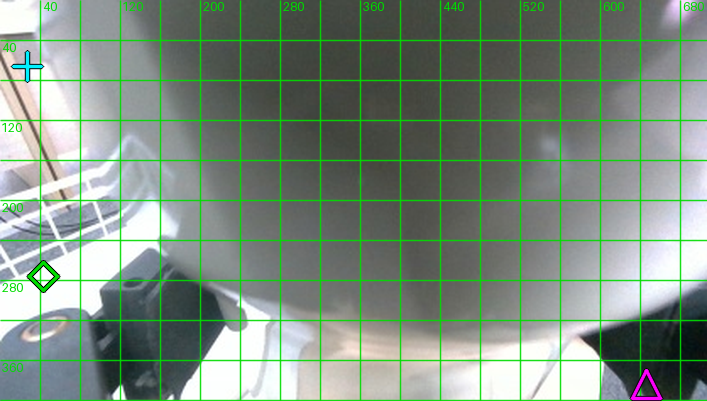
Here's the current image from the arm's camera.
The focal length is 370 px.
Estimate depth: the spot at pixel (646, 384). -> 7.0 cm
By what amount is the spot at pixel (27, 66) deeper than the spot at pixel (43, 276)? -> 95.9 cm
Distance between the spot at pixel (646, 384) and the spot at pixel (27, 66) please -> 165.2 cm
